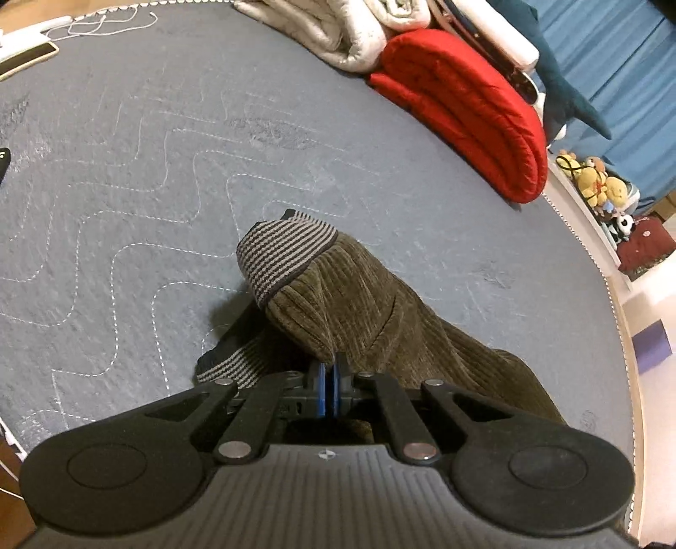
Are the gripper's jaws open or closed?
Mostly closed
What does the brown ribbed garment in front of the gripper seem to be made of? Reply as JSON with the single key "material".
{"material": "fabric"}
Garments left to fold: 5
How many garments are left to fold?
There are 5 garments left to fold.
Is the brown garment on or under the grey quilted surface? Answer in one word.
On
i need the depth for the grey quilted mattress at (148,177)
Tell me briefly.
It's roughly 10.5 inches from the lens.
